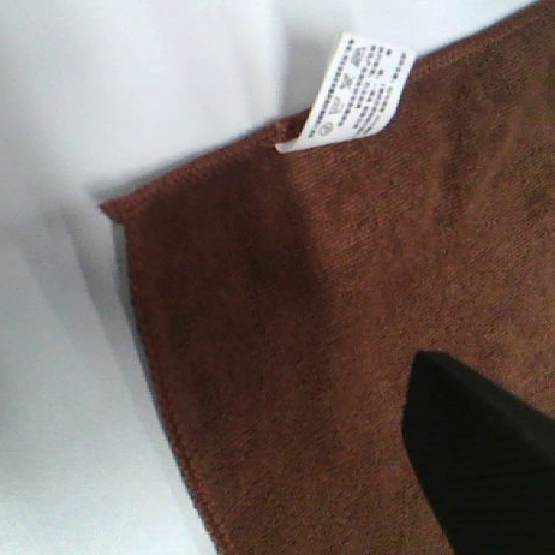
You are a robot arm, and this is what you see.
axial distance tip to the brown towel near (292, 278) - 39 millimetres
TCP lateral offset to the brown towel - 26 millimetres to the right
